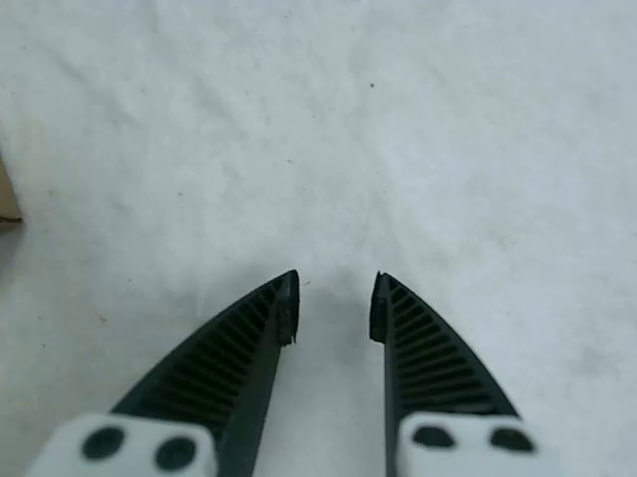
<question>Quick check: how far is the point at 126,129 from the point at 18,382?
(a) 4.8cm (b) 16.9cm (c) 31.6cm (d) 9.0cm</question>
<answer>(d)</answer>
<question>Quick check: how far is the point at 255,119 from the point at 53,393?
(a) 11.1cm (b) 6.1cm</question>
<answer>(a)</answer>
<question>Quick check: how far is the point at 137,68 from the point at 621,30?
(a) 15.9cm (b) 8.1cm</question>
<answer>(a)</answer>
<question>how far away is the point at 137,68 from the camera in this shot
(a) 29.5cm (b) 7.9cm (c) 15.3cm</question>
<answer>(c)</answer>
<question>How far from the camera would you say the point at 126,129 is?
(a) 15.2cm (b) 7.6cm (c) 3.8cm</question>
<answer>(a)</answer>
